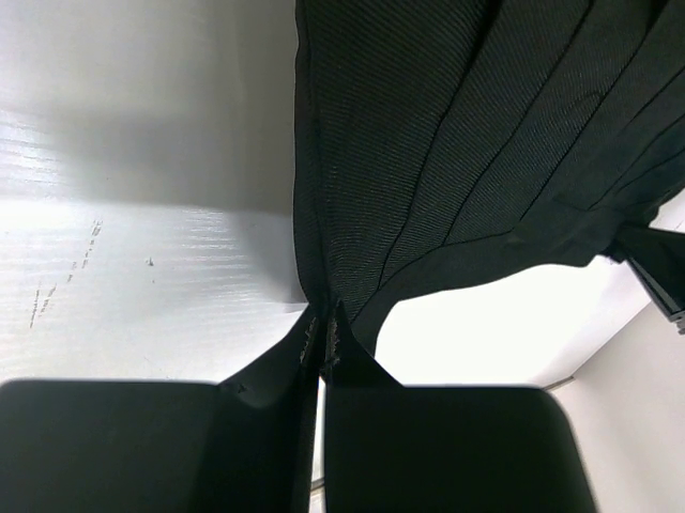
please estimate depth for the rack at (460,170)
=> I can't answer that: there isn't a rack in the photo.
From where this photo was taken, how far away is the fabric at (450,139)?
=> It's about 16.9 cm away.
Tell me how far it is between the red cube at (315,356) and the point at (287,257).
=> This image doesn't seem to have a red cube in it.
